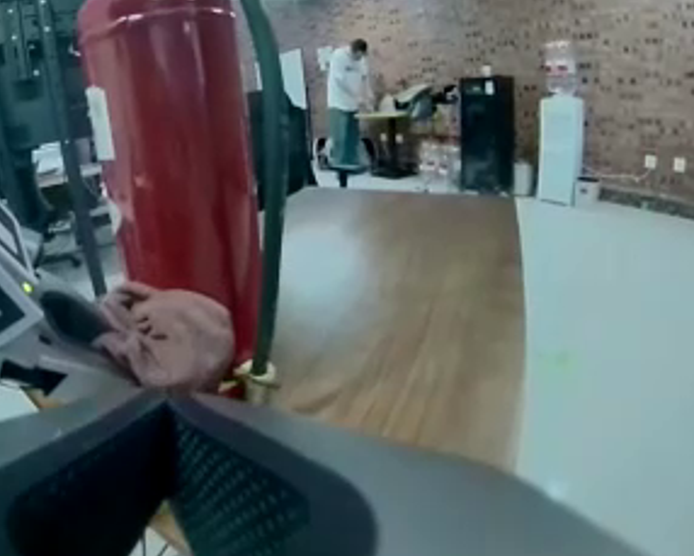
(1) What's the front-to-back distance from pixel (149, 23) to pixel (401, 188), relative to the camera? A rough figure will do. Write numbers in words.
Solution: three hundred seventy-one centimetres
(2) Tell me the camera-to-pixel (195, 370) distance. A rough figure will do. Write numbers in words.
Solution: twenty-five centimetres
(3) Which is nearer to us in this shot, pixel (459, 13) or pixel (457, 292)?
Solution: pixel (457, 292)
